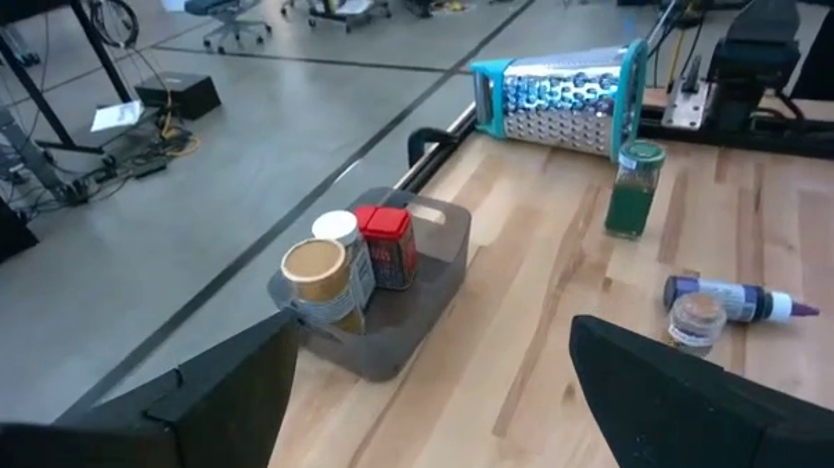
Question: How far is the red-lidded container at x=385, y=222 laterally from where the fingertips are?
Answer: From here, 2.1 centimeters to the left.

Question: Looking at the image, how far left or right of the fingertips is the grey translucent bin at x=395, y=303?
Answer: 1.1 centimeters to the left.

Question: Determine the axial distance between the fingertips and the red-lidded container at x=385, y=222.
Answer: Something like 36.2 centimeters.

Question: How much does the wrist need to advance for the fingertips to be even with the grey translucent bin at x=395, y=303?
Answer: Estimated 35.4 centimeters.

